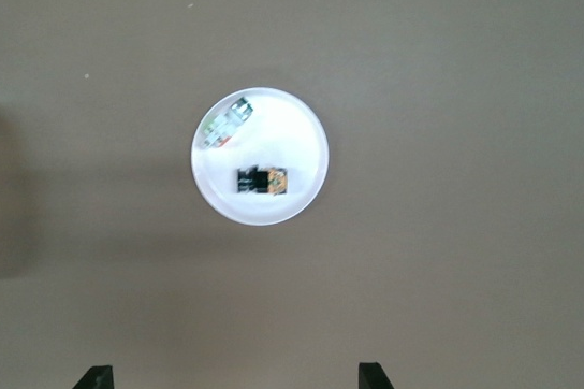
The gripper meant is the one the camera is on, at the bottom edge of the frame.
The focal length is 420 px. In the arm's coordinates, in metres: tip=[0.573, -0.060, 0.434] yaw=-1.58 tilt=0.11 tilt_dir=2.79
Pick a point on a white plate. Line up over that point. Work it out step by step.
White plate: pixel (283, 133)
Where the gripper would land: (263, 196)
Error right in the image ≈ 0.029 m
Error up in the image ≈ 0.085 m
Image right, in the arm's axes = (cos(yaw), sin(yaw)) = (cos(-1.58), sin(-1.58)) = (-0.009, -1.000)
Image up, in the arm's axes = (-sin(yaw), cos(yaw)) = (1.000, -0.009)
Move = error right * image right + error up * image up = 0.029 * (-0.009, -1.000) + 0.085 * (1.000, -0.009) = (0.085, -0.030) m
Target = tip + move = (0.573, -0.060) + (0.085, -0.030) = (0.658, -0.090) m
Length of the move = sqrt(0.085^2 + (-0.030)^2) = 0.090 m
Already lined up (within 0.02 m)? 0.090 >= 0.02, so no
